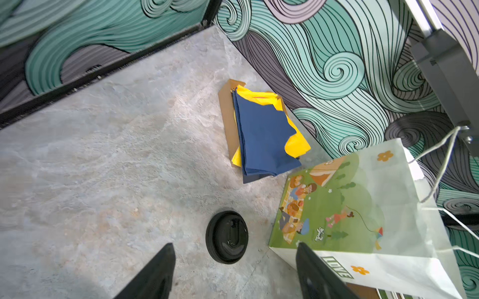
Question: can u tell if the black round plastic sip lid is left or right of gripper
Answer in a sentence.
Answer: The black round plastic sip lid lies to the gripper's left.

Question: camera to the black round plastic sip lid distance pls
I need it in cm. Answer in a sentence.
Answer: The distance between the lens and the black round plastic sip lid is 32 centimetres.

